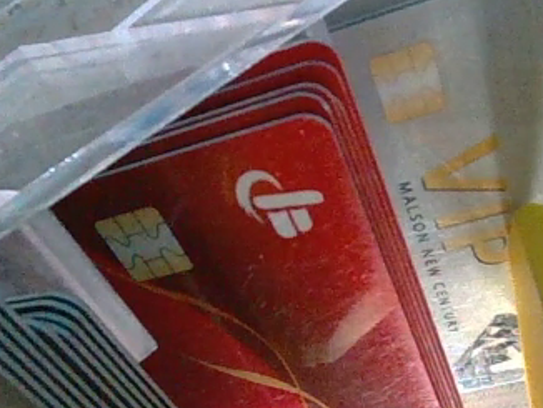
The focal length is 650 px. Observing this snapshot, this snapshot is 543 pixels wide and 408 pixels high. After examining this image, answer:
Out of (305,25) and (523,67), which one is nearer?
(305,25)

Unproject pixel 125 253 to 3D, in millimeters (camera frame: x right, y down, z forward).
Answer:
(-18, 6, 80)

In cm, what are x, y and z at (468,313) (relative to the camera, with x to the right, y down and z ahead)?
(3.4, 1.9, 10.9)

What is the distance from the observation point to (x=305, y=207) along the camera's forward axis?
2.93 inches

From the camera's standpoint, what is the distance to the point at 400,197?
0.319ft

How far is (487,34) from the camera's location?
0.08 meters

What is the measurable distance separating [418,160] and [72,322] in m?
0.05

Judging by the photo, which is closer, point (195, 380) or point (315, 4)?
point (315, 4)

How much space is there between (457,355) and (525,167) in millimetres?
38

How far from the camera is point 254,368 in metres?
0.09

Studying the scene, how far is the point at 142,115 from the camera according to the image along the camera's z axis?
0.202 feet

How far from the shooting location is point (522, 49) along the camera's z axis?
0.08 metres

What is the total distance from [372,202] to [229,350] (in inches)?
1.22

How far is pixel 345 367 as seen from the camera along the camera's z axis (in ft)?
0.30

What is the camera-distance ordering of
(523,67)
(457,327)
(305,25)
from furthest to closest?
(457,327)
(523,67)
(305,25)

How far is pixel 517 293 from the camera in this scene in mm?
96

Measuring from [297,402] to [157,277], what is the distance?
1.27 inches

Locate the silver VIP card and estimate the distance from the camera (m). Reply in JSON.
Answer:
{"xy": [488, 144], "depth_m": 0.092}
